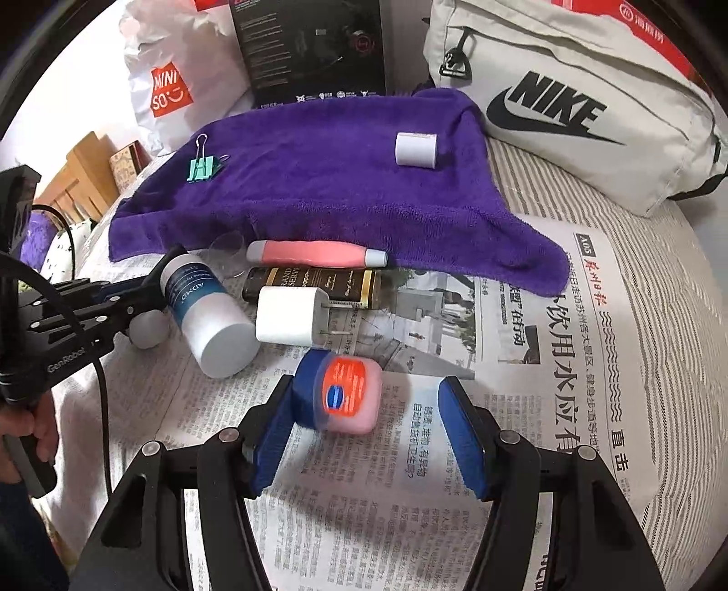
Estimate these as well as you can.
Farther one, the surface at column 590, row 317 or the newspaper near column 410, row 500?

the surface at column 590, row 317

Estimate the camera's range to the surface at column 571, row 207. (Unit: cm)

~18.6 centimeters

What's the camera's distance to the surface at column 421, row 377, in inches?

~5.0 inches

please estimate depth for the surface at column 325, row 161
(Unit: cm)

~22.6 centimeters

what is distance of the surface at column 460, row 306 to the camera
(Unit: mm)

~146 millimeters

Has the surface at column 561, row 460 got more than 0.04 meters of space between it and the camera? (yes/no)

yes

